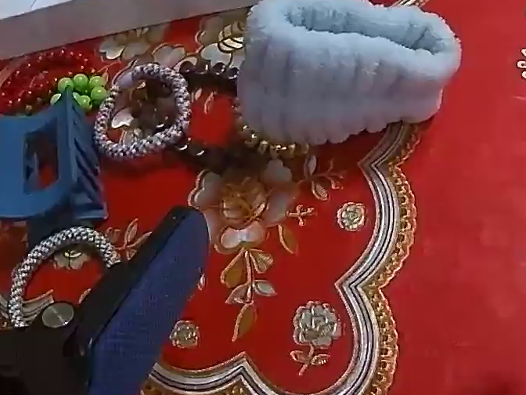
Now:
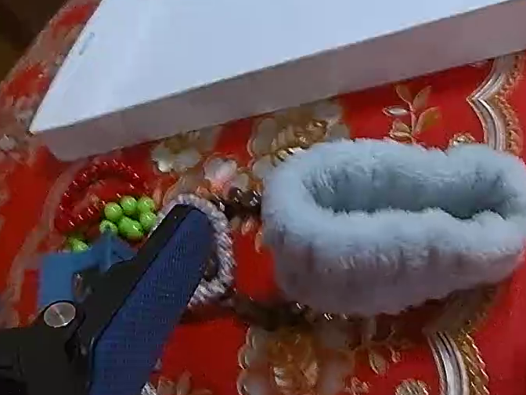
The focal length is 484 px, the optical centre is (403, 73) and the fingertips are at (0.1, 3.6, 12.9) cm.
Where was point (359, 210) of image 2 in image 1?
[325, 31]
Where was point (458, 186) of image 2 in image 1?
[397, 29]
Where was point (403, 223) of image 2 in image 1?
[360, 40]
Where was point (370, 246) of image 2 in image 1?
[335, 52]
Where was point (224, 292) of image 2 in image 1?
[180, 137]
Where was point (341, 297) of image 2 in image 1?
[304, 107]
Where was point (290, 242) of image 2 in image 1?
[273, 47]
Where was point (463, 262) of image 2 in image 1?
[402, 77]
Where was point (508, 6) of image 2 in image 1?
out of view
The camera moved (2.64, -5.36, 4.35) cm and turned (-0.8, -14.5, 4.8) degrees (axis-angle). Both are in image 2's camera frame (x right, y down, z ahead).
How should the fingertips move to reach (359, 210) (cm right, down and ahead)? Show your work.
Same point in image 1: (325, 31)
Lens distortion: small
With the camera's turn undone = (325, 31) rotated by (0.8, 14.5, -4.8) degrees = (445, 26)
Parallax in y = 26 − 210 = -184 px
Pixels from centre = 26 − 73 = -47 px
Depth = (focal length × move down − pixels from centre × move ahead) ÷ parallax = (484 × (-5.36) − (-47) × 4.35) ÷ (-184) = (-2594.24 − (-204.45)) ÷ (-184) = -2389.79 ÷ (-184) = 13.0 cm
Right of the camera = (x − centre x) × depth ÷ focal length = (359 − 403) × 13.0 ÷ 484 = -1.2 cm
Down from the camera = (y − centre y) × depth ÷ focal length = (210 − 73) × 13.0 ÷ 484 = 3.7 cm
From the fingertips = (right, down, depth) − fingertips = (-1.2, 3.7, 13.0) − (0.1, 3.6, 12.9) = (-1.3, 0.1, 0.1) cm
Would closing now pinch that exact spot? yes
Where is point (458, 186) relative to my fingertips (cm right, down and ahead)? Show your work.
Same point in image 1: (397, 29)
Lens distortion: small
With the camera's turn undone = (397, 29) rotated by (0.8, 14.5, -4.8) degrees = (518, 16)
Parallax in y = 16 − 186 = -170 px
Pixels from centre = 16 − 73 = -57 px
Depth = (focal length × move down − pixels from centre × move ahead) ÷ parallax = (484 × (-5.36) − (-57) × 4.35) ÷ (-170) = (-2594.24 − (-247.95)) ÷ (-170) = -2346.29 ÷ (-170) = 13.8 cm
Right of the camera = (x − centre x) × depth ÷ focal length = (458 − 403) × 13.8 ÷ 484 = 1.6 cm
Down from the camera = (y − centre y) × depth ÷ focal length = (186 − 73) × 13.8 ÷ 484 = 3.2 cm
From the fingertips = (right, down, depth) − fingertips = (1.6, 3.2, 13.8) − (0.1, 3.6, 12.9) = (1.5, -0.4, 0.9) cm
Would closing now pinch that exact spot? maybe
